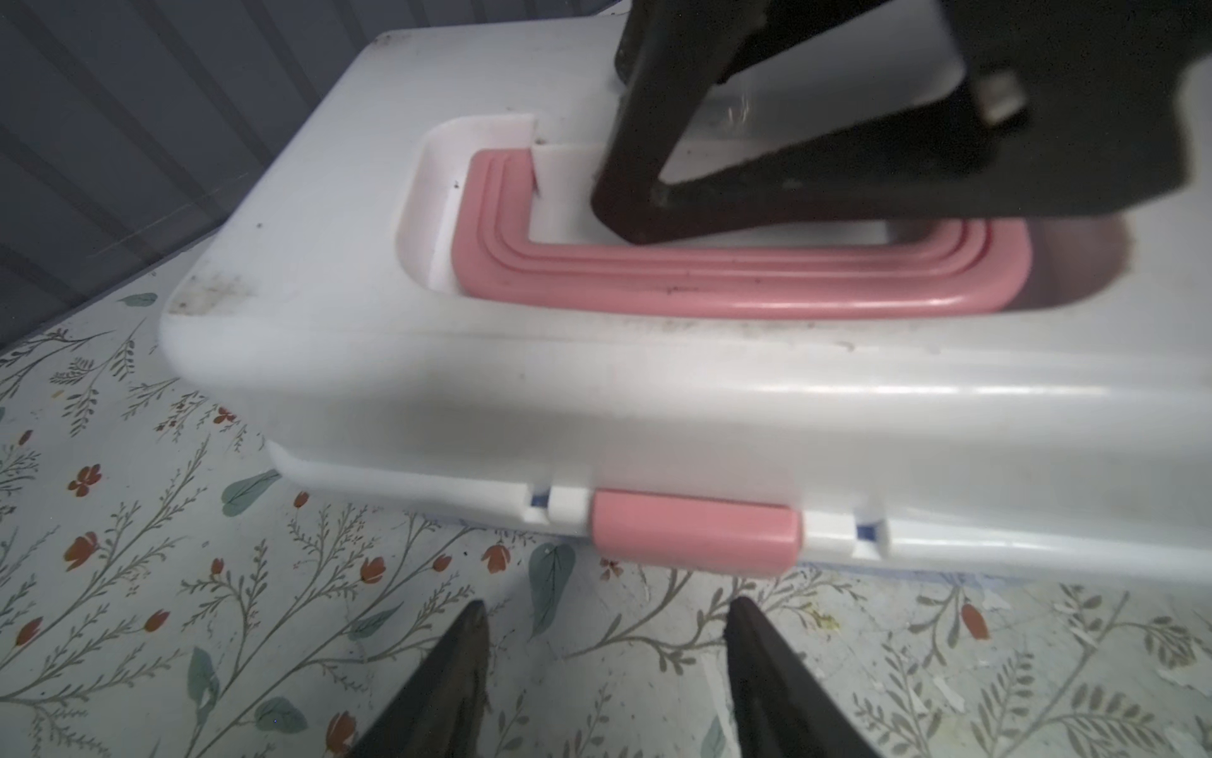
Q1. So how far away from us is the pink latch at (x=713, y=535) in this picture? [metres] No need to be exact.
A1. 0.10

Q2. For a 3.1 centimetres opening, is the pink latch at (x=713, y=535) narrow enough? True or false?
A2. true

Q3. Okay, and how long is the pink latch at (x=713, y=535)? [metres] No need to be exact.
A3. 0.05

